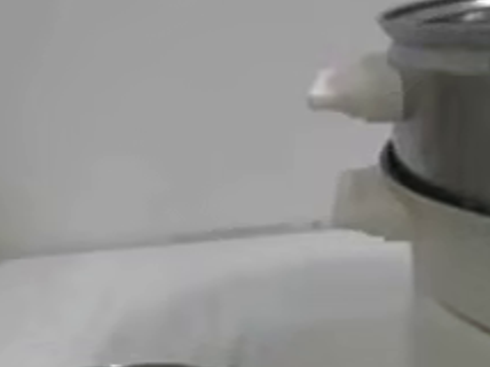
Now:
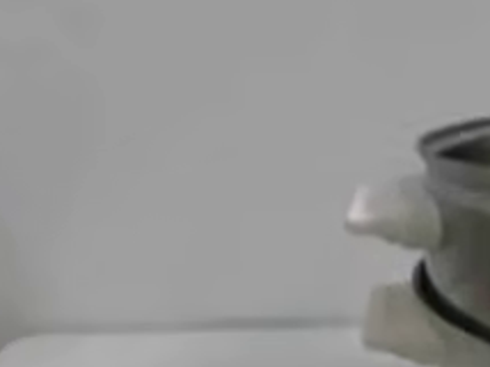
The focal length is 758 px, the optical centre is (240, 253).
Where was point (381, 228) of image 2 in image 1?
[344, 104]
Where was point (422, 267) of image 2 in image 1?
[389, 147]
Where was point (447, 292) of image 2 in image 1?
[414, 164]
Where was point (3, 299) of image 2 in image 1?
out of view
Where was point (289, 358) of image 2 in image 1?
[271, 263]
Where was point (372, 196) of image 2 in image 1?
[335, 75]
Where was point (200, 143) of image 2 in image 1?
[168, 50]
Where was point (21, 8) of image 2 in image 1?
out of view
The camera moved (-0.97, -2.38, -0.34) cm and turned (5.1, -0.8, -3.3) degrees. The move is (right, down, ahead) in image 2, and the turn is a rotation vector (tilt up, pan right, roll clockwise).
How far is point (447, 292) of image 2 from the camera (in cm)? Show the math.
In image 1: (414, 164)
Lens distortion: small
Without the rotation = (414, 164) rotated by (-5.1, 0.8, 3.3) degrees = (427, 242)
Shift in y = 242 − 292 = -50 px
Pixels from centre = 242 − 253 = -11 px
Depth = (focal length × move down − pixels from centre × move ahead) / shift = (758 × (-2.38) − (-11) × (-0.34)) / (-50) = (-1804.04 − 3.74) / (-50) = -1807.78 / (-50) = 36.2 cm
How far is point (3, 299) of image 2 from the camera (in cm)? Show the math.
In image 1: out of view, so can't triangulate
Depth ≈ 81.4 cm
